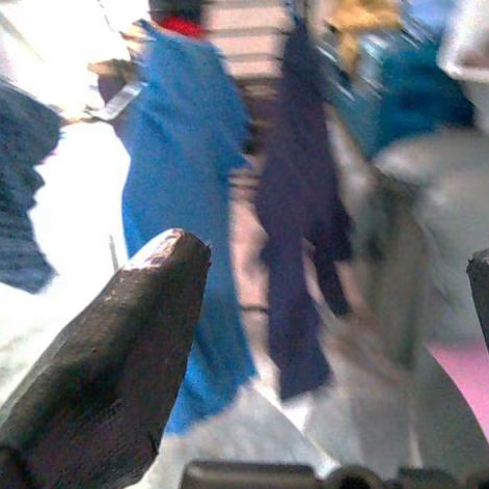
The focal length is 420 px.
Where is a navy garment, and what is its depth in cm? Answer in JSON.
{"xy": [12, 130], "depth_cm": 50.8}
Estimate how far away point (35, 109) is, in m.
0.537
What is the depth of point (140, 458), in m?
0.071
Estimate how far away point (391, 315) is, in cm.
86.3
